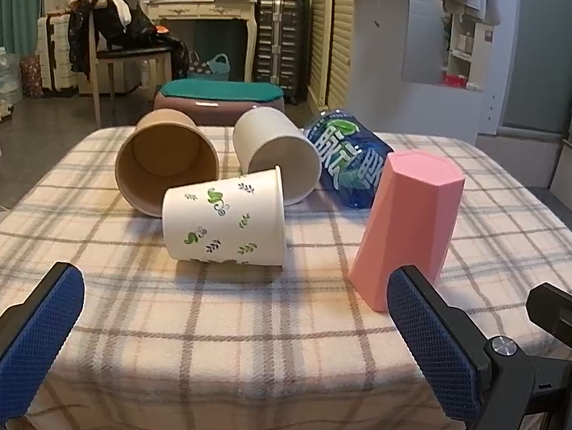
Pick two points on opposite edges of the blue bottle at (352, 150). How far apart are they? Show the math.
True span: about 7.2 cm
Opposite edges: (322, 187), (369, 130)
Span in pixels = sqrt((369 - 322)^2 + (187 - 130)^2) = 74 px
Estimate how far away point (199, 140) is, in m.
0.362
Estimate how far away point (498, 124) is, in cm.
133.3
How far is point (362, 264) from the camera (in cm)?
23.4
